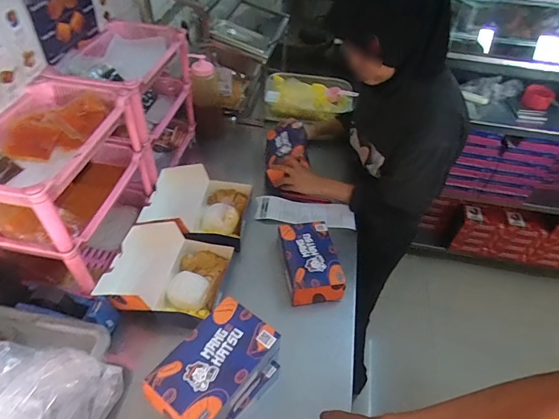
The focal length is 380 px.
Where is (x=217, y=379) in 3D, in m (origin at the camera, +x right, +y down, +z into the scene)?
(-0.089, 0.242, 0.545)

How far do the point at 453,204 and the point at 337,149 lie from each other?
94.9 centimetres

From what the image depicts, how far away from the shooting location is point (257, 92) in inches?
49.82

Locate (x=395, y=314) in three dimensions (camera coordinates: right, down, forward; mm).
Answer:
(702, 640, 2320)

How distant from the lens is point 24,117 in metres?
0.707

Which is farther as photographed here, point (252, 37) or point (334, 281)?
point (252, 37)

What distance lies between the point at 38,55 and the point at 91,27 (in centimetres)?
21.9

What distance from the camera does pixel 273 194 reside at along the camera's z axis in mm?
1039

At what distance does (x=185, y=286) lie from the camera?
2.566 ft

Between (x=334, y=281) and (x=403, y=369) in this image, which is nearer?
(x=334, y=281)

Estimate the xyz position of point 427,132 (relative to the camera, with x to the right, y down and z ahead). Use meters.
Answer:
(0.311, -0.162, 0.801)

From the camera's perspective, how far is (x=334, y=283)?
80.4 centimetres

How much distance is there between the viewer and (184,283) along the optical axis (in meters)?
0.788

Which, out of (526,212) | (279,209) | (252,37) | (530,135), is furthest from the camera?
(526,212)

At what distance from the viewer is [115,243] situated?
0.906 metres

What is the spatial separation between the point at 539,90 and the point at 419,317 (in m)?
1.410

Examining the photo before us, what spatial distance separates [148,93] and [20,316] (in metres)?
0.637

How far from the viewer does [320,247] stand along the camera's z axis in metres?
0.863

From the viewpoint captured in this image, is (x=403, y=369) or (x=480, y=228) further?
(x=403, y=369)

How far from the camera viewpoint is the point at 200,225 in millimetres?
937

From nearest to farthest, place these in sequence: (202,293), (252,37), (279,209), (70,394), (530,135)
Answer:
(70,394), (202,293), (279,209), (252,37), (530,135)

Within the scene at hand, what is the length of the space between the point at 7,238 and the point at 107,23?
0.617 meters

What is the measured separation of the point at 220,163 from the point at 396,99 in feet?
2.013
